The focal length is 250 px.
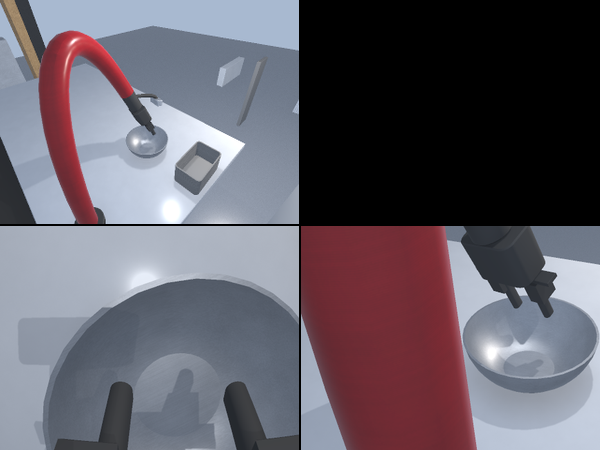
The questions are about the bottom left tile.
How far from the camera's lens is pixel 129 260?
18.2 centimetres

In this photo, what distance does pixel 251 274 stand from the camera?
193mm

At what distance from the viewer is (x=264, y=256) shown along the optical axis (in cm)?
19.2

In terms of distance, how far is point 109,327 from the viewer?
14.4cm

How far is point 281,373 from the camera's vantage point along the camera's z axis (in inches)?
6.58

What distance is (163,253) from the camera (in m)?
0.184

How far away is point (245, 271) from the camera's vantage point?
19.2cm

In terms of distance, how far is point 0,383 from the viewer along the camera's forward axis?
182mm
